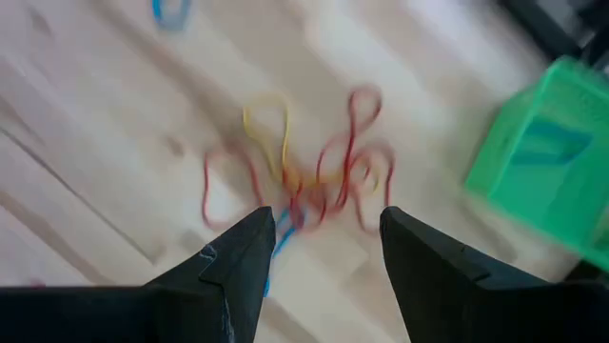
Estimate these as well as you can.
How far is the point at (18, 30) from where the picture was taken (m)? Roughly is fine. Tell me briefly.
The z-distance from the camera to the point at (18, 30) is 0.24m.
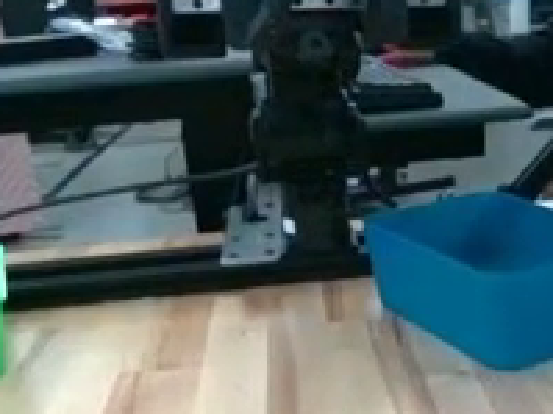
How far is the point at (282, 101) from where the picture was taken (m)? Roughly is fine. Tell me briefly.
The z-distance from the camera to the point at (282, 101) is 0.71m.
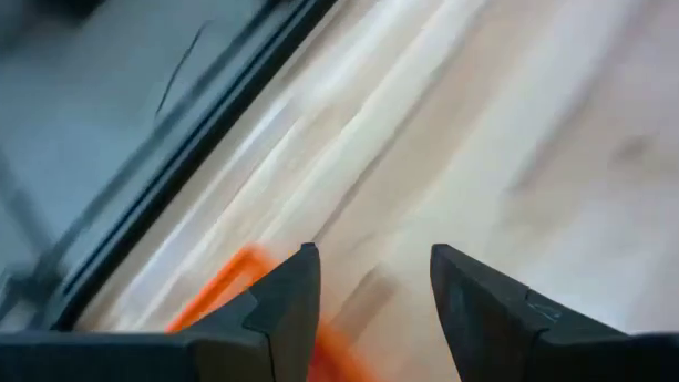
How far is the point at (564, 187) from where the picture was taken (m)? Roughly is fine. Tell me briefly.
The z-distance from the camera to the point at (564, 187) is 0.23m.
